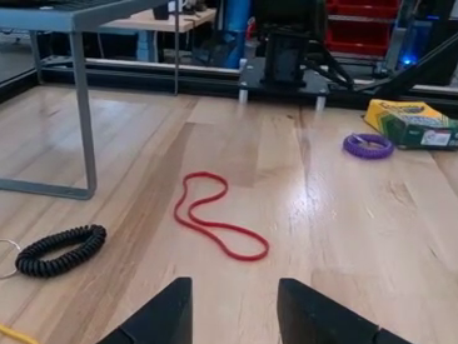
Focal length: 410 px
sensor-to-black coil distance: 10.9 inches
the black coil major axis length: 2.3 inches
